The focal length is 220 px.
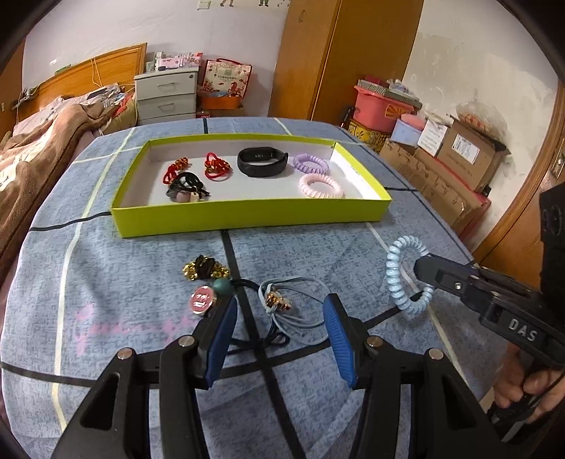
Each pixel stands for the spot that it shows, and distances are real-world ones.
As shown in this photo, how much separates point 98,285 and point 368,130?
47.56 inches

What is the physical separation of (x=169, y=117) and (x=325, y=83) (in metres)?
0.938

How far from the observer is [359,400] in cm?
10.3

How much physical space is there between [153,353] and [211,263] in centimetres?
8.8

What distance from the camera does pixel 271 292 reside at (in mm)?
137

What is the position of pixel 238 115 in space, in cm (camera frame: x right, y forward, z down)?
(-31.0, 143.3, -97.5)

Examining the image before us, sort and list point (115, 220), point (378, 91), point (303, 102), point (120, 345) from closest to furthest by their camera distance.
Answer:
point (120, 345), point (115, 220), point (378, 91), point (303, 102)

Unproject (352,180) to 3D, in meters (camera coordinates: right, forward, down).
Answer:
(0.101, 0.281, -0.086)

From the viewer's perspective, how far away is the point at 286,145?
0.959ft

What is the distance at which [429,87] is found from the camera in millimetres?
740

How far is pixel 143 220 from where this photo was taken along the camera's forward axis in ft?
0.495

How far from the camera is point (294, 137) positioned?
11.34 inches

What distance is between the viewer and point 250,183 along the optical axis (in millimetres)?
237

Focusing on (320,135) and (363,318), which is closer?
(363,318)

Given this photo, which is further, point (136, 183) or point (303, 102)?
point (303, 102)

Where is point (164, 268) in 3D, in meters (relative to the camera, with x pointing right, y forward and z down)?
(-0.088, 0.150, 0.020)

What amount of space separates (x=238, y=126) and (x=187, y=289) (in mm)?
336

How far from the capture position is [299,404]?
10.1 cm

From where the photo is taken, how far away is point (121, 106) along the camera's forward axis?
0.821 meters

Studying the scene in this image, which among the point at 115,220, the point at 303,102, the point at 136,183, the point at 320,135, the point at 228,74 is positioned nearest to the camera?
the point at 115,220

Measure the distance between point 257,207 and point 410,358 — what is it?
14.9 centimetres

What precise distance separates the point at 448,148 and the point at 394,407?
102.4cm

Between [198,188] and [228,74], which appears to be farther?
[228,74]
